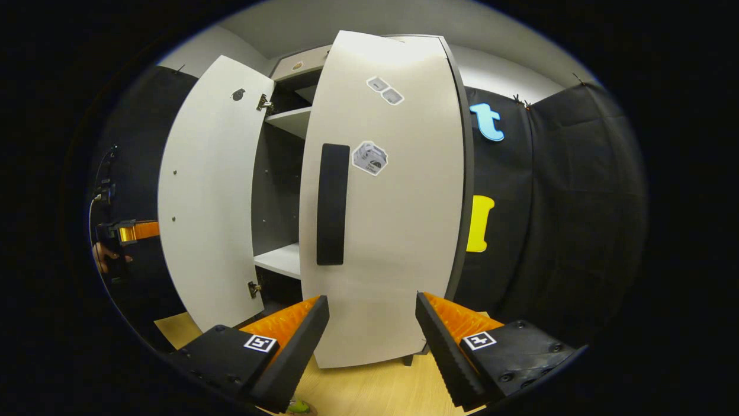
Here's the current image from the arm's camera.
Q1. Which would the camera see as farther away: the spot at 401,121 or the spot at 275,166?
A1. The spot at 275,166 is deeper.

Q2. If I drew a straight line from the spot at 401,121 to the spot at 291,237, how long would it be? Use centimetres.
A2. Looks like 55.2 centimetres.

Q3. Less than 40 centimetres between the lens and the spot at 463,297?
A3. no

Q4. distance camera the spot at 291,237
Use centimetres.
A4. The depth is 61.2 centimetres.

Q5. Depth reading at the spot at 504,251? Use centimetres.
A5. It's 76.7 centimetres away.

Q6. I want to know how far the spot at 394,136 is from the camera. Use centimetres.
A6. Its depth is about 24.8 centimetres.

